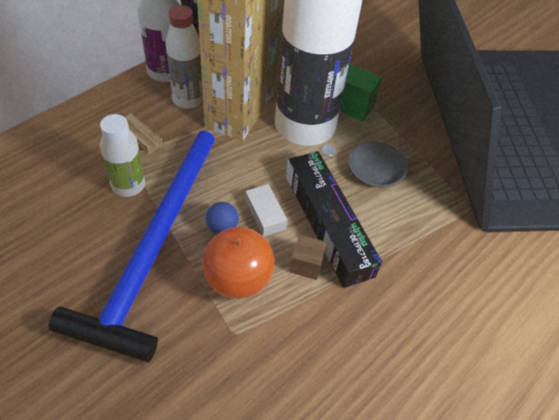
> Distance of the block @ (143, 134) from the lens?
about 75.6 cm
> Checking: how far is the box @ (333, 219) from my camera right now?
about 66.1 cm
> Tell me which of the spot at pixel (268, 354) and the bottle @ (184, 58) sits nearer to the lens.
the spot at pixel (268, 354)
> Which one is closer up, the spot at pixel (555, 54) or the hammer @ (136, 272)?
the hammer @ (136, 272)
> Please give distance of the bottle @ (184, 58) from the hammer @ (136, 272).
about 29.4 cm
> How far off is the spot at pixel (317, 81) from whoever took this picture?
about 68.8 cm
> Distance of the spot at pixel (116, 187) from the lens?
about 69.6 cm
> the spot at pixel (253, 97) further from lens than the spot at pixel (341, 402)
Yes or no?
yes
